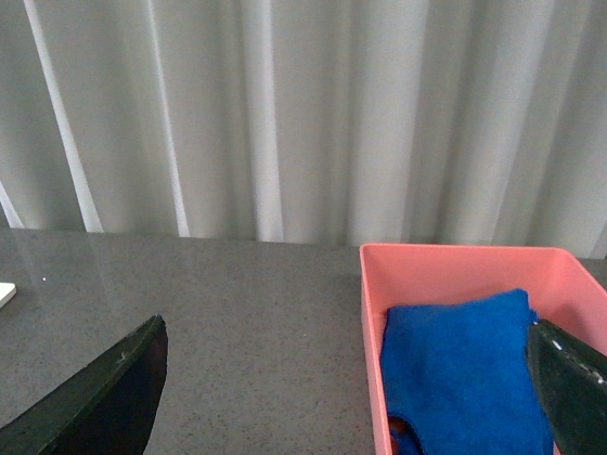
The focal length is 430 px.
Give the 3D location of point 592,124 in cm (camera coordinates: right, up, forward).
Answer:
(40.2, 14.4, 59.6)

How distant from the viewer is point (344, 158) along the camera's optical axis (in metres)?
0.676

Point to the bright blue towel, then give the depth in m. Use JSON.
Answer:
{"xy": [460, 374], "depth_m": 0.411}

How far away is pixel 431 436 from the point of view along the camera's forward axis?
1.227 feet

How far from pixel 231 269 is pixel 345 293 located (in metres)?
0.178

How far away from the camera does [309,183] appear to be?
0.679 meters

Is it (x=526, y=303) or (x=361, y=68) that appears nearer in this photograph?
(x=526, y=303)

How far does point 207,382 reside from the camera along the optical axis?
46.1 cm

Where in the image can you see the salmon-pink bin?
(451, 257)

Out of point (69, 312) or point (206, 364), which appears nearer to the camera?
point (206, 364)

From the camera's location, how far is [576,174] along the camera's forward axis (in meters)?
0.635

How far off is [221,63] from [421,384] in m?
0.497

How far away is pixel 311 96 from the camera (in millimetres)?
614

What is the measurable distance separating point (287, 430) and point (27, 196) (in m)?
0.616

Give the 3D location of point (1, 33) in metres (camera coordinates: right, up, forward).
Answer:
(-0.432, 0.279, 0.616)

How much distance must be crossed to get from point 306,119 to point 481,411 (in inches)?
17.04

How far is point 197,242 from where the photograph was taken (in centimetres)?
73.2

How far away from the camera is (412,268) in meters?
0.521

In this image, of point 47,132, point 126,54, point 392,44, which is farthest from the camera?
point 47,132
